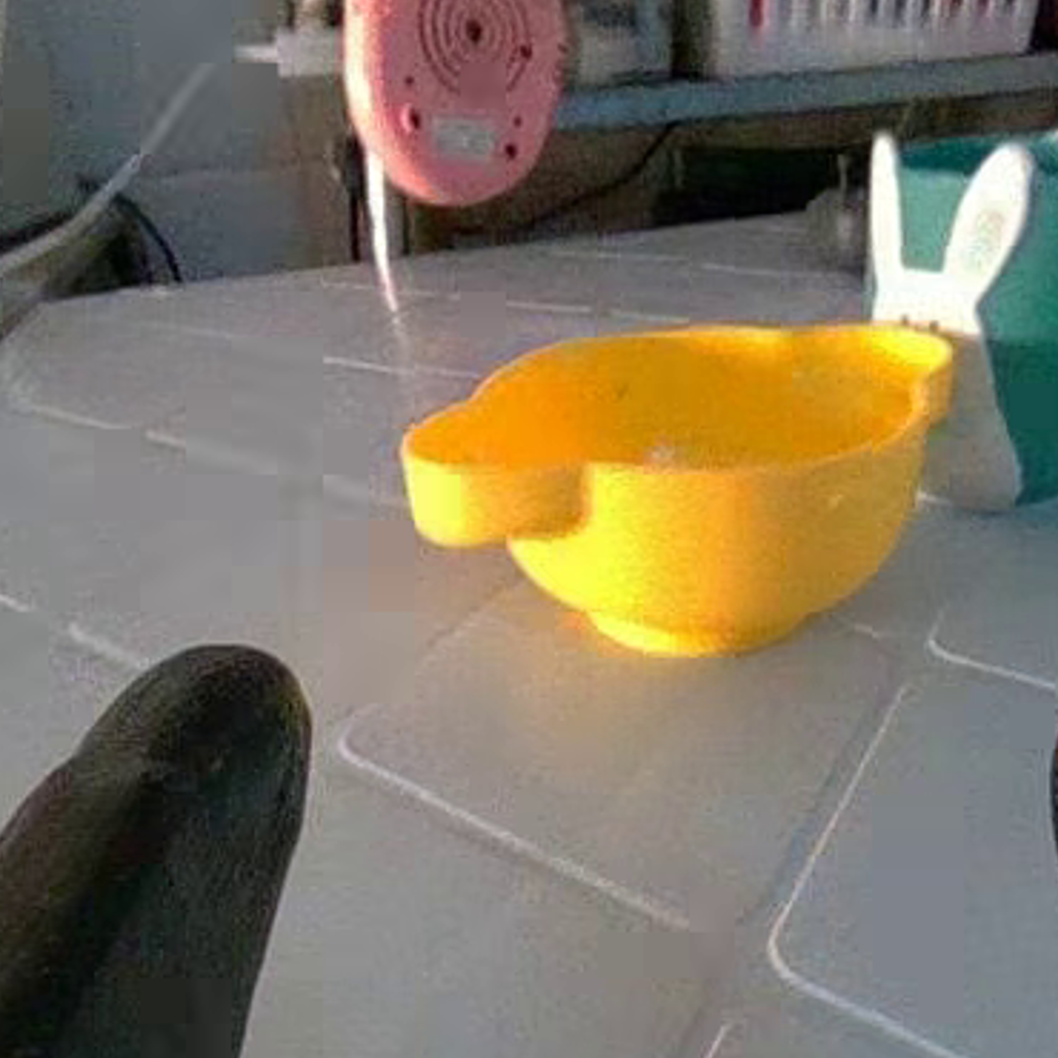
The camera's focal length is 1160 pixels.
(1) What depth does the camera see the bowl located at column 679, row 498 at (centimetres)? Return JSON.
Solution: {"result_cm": 23.6}
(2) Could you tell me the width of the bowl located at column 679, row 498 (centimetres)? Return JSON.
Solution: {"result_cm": 11.4}
